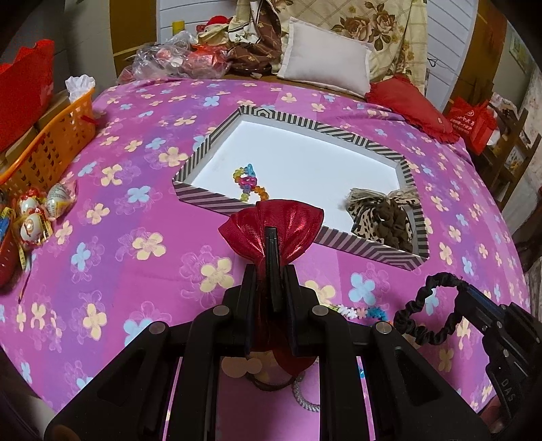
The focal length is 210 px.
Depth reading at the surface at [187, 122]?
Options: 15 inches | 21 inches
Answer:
15 inches
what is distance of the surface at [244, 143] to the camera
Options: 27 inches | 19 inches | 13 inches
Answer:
13 inches
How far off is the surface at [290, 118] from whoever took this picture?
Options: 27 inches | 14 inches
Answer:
14 inches
